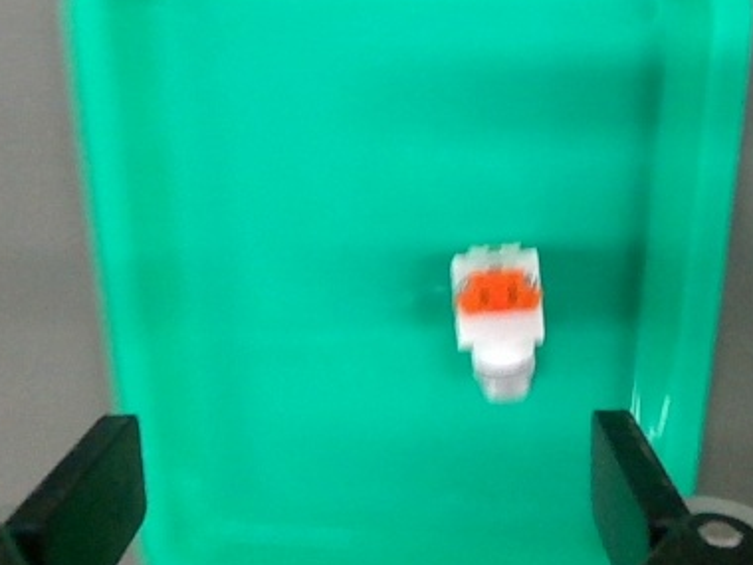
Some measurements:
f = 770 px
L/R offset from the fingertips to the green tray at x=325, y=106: Left: 3.0 centimeters.
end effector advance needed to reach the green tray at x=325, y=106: 17.4 centimeters.
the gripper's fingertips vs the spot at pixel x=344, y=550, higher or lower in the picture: Higher.
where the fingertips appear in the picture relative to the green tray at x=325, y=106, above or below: Below.
